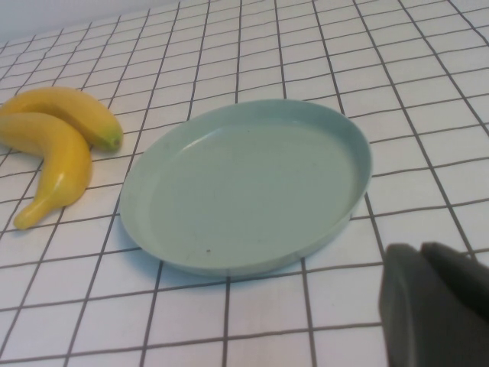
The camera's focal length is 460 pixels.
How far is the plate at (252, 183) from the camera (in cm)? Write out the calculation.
Actual size ≈ 17.9 cm
Edge pixels: (122, 220), (371, 157)
Size in the image = √((371 - 122)² + (220 - 157)²) = 257 px
Distance = focal length · actual size / size in the image = 460 · 17.9 / 257 = 32.0 cm
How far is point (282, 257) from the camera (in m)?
0.269
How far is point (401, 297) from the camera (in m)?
0.103
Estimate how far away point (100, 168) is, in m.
0.407
